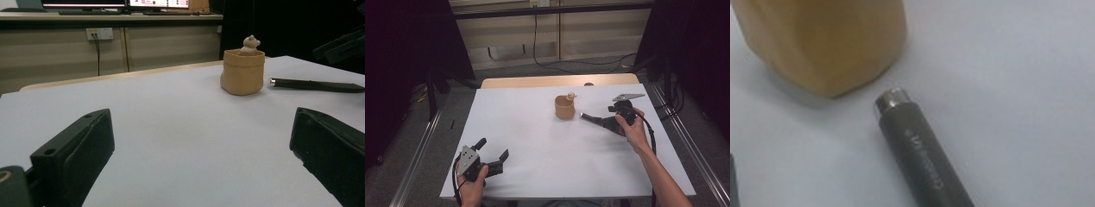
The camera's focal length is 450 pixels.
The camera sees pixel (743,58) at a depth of ten inches.
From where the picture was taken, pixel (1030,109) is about eight inches away.
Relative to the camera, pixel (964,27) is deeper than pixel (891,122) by two inches.
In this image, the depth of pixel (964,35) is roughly nine inches.
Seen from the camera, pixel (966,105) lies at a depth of eight inches.
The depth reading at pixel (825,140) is eight inches.
